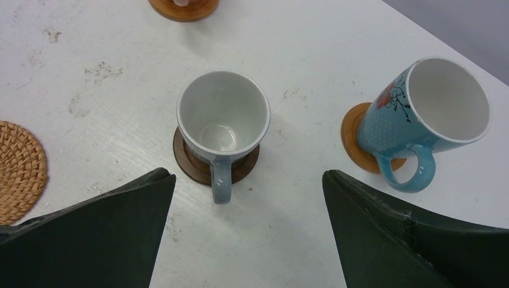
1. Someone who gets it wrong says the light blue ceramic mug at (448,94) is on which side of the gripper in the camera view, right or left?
left
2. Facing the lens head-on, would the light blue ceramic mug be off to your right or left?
left
